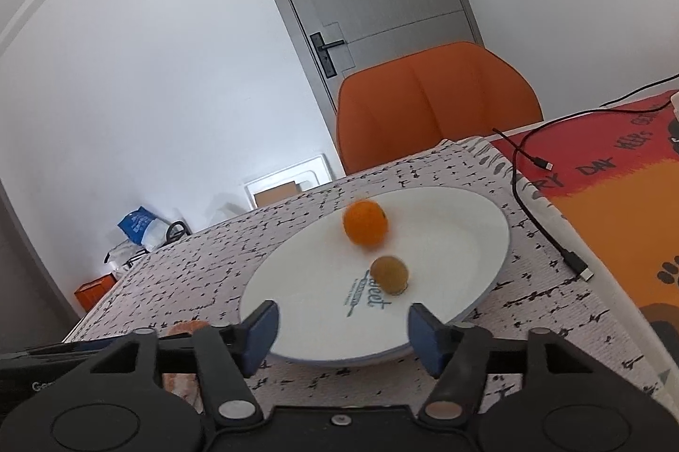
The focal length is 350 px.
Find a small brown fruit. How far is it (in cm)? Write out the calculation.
Location: (389, 275)
Opposite edges: (375, 259), (405, 289)
Size in the image = √((405 - 375)² + (289 - 259)²) = 42 px
Real size ≈ 3.2 cm
Distance from the camera = focal length × real size / size in the image = 350 × 3.2 / 42 = 26.7 cm
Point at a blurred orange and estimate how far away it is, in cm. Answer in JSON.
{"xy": [366, 221], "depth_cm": 30.4}
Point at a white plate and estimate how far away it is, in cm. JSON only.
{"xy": [473, 224], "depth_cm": 25.8}
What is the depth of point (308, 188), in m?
1.867
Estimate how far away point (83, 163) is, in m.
1.877
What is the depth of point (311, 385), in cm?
21.0
